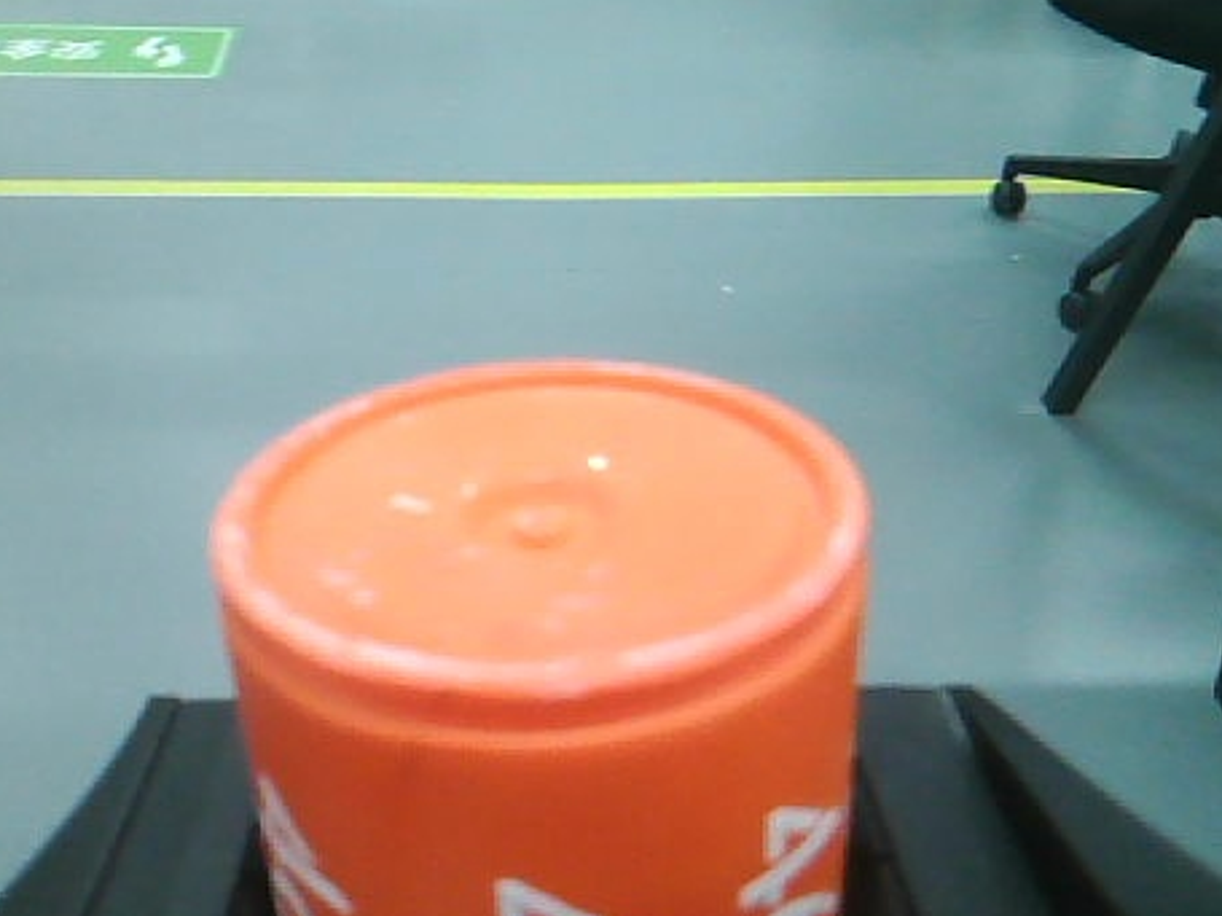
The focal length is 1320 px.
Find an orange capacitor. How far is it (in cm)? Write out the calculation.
Position in the image: (541, 603)
Edges: (245, 733), (852, 733)
Apparent size = 852 - 245 = 607 px
Physical size ≈ 3.8 cm
Distance = focal length * physical size / apparent size = 1320 * 3.8 / 607 = 8.3 cm
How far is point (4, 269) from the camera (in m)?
2.04
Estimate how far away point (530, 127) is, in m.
2.54
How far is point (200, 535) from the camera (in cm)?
157.4
